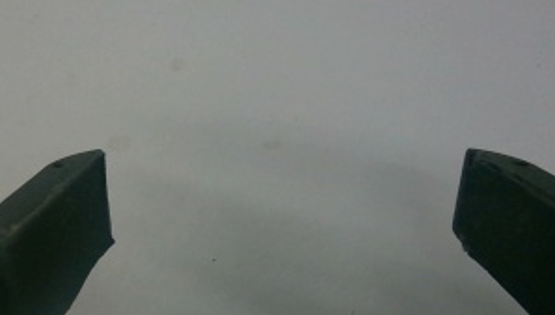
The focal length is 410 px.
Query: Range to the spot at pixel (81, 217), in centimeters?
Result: It's 7.7 cm away.
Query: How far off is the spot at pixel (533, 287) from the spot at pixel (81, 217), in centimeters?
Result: They're about 8.7 cm apart.
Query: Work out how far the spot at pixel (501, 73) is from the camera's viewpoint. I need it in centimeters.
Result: The spot at pixel (501, 73) sits about 15.5 cm away.
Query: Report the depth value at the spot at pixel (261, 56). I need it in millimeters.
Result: The spot at pixel (261, 56) sits about 167 mm away.
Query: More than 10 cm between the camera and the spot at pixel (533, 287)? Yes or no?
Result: No.
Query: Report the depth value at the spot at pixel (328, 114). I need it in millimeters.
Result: Looks like 151 mm.
